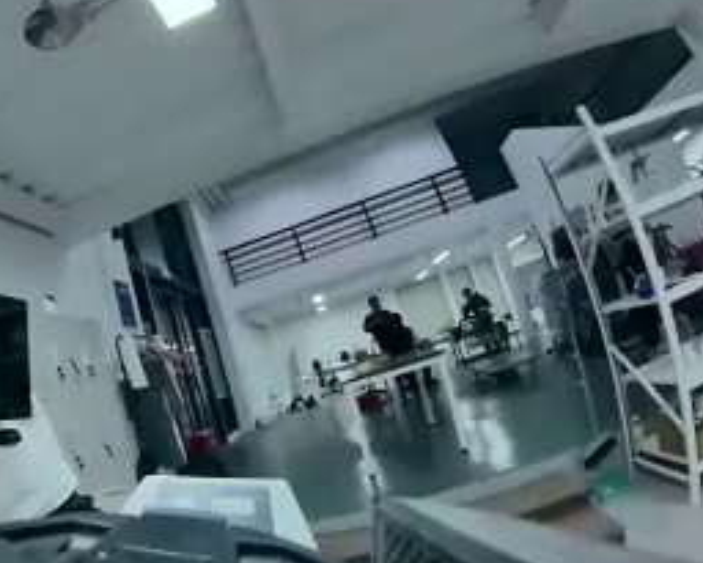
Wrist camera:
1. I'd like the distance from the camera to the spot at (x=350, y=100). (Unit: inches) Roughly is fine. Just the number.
101
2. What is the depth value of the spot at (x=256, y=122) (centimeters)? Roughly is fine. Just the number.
255
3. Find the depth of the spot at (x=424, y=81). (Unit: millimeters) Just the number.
2594
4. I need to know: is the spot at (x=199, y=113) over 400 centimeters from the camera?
no
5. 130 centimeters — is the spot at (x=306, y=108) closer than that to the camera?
no
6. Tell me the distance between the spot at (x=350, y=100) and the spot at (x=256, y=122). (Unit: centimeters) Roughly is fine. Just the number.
59
